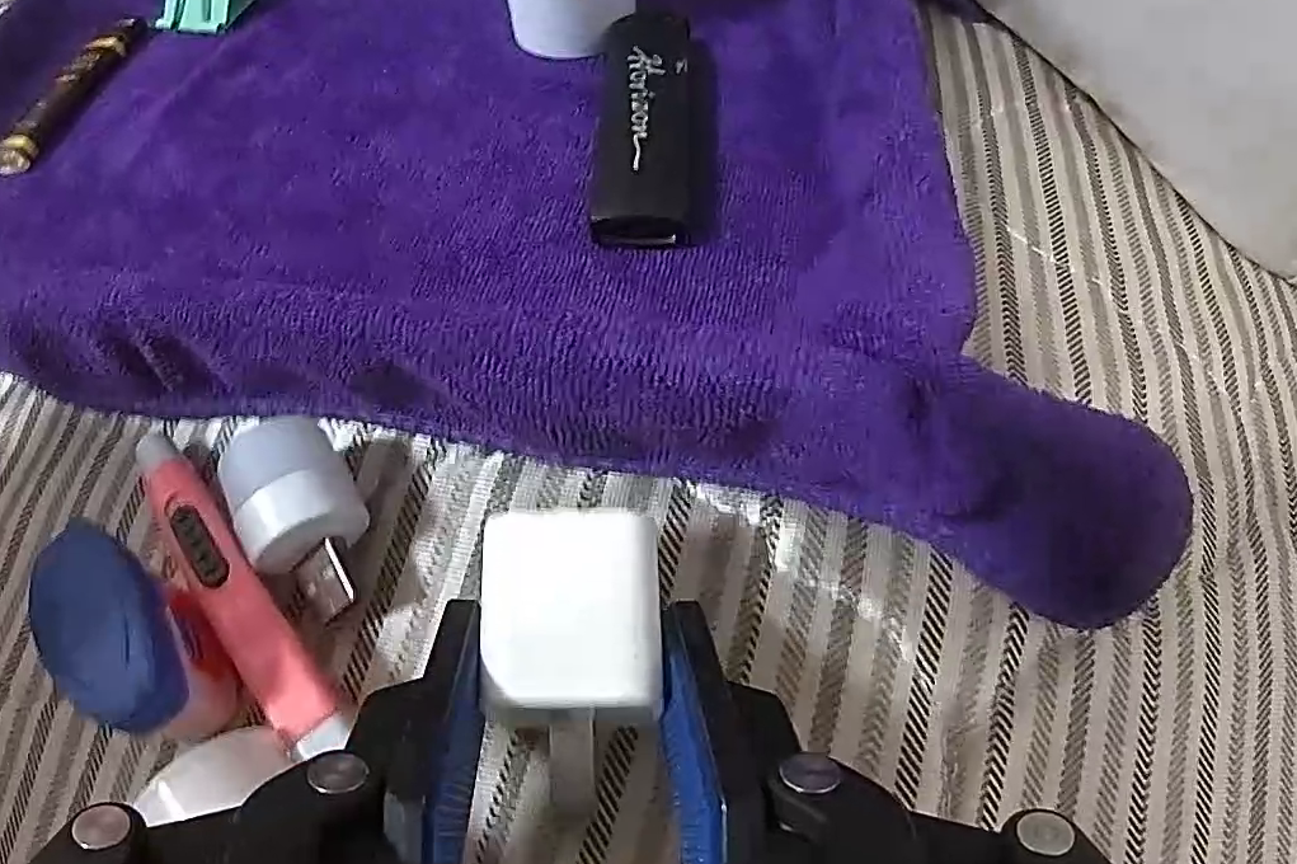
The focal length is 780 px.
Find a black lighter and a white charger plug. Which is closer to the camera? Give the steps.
Black lighter: at (649, 134), depth: about 16.2 cm
White charger plug: at (569, 609), depth: about 10.3 cm
Comparison: 10.3 < 16.2
Closer to the camera: white charger plug
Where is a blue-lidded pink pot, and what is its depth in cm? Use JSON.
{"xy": [112, 623], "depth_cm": 9.8}
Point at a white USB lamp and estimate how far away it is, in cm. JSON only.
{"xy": [291, 516], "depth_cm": 11.8}
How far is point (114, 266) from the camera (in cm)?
17.6
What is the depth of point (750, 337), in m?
0.106
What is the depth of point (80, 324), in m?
0.129
